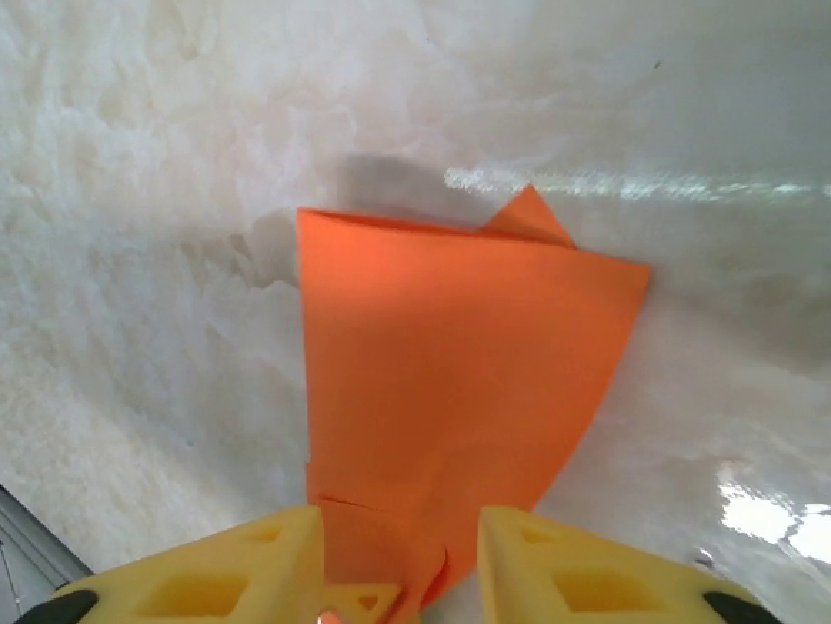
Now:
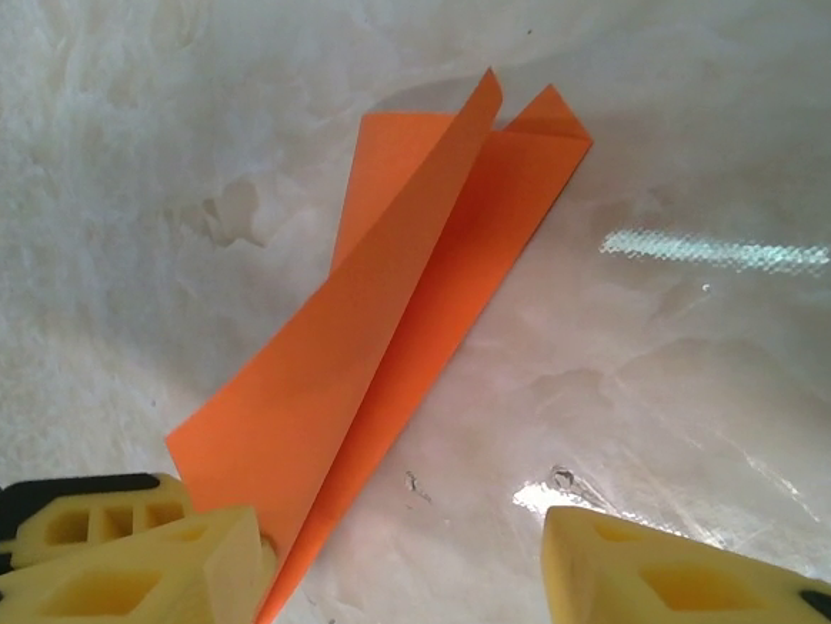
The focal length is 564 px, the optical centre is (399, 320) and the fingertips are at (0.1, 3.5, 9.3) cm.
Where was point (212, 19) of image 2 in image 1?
[221, 29]
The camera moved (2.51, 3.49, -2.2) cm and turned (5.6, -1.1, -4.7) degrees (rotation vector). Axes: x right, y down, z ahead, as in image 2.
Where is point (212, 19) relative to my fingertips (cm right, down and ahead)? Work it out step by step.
Match in image 1: (221, 29)
Lens distortion: small
Corrected for the turn = (221, 29) rotated by (-5.6, 1.1, 4.7) degrees = (261, 85)
Disparity in y = 85 - 19 = 66 px
Pixels from centre = 85 - 320 = -235 px
Depth = (focal length * move down - pixels from centre * move ahead) / disparity = (564 * 3.49 - (-235) * (-2.2)) / 66 = (1968.36 - 517) / 66 = 1451.36 / 66 = 22.0 cm
Right of the camera ~ -7.4 cm
Down from the camera ~ -11.9 cm
Offset = (right, down, depth) - fingertips = (-7.4, -11.9, 22.0) - (0.1, 3.5, 9.3) = (-7.5, -15.4, 12.7) cm
Between the fingers? no
